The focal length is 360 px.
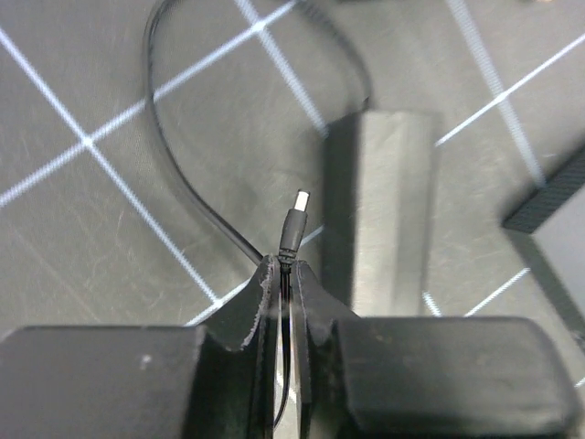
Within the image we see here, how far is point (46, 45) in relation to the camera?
0.542 feet

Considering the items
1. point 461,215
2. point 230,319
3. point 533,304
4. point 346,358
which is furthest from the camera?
point 533,304

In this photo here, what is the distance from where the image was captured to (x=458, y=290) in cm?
23.0

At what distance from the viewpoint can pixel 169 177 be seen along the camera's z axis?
18.6cm

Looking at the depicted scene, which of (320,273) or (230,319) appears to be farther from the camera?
(320,273)

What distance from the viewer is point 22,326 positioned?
0.184m

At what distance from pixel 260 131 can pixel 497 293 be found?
0.186 m

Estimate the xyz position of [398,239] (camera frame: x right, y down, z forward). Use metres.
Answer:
(0.044, 0.007, 0.150)

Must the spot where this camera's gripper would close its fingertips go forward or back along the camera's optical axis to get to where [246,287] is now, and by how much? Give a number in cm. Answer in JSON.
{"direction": "back", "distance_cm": 3.9}

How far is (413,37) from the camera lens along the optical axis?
19.6 centimetres

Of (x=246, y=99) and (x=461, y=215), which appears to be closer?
(x=246, y=99)

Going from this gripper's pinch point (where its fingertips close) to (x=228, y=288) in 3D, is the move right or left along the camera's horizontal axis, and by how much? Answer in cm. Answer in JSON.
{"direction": "left", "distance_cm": 3.3}

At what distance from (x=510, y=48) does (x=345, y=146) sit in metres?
0.131

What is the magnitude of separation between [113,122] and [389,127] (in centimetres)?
13.2

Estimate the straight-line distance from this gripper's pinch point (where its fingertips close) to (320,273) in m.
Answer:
0.064

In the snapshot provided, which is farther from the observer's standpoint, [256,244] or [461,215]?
[461,215]

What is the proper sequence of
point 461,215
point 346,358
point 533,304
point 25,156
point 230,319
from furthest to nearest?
point 533,304
point 461,215
point 25,156
point 230,319
point 346,358

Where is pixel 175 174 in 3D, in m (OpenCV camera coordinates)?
(-0.061, -0.025, 0.186)

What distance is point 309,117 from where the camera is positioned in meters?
0.194

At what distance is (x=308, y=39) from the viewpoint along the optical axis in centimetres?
18.6

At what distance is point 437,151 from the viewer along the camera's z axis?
21.1cm

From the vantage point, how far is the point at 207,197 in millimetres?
191

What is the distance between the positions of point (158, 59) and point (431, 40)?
14.7 centimetres

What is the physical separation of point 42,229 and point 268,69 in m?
0.140

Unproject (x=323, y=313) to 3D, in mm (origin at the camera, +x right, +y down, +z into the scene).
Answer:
(7, 22, 88)

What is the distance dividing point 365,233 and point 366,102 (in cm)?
8.5

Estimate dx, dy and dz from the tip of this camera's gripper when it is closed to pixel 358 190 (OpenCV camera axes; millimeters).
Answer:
(30, -31, 0)
